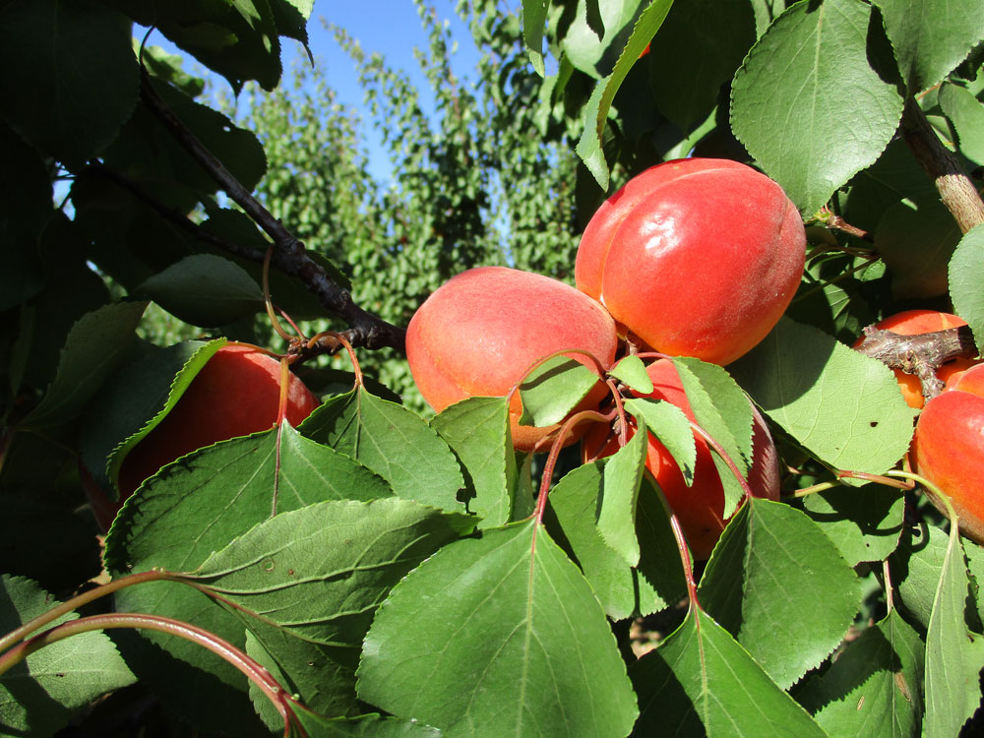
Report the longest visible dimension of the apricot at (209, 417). 2.1 inches
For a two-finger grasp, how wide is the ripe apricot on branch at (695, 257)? 2.1 inches
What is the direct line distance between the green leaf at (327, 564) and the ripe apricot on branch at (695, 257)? 4.1 inches
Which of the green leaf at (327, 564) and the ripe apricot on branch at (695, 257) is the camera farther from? the ripe apricot on branch
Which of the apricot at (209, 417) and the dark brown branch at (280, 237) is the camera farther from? the dark brown branch
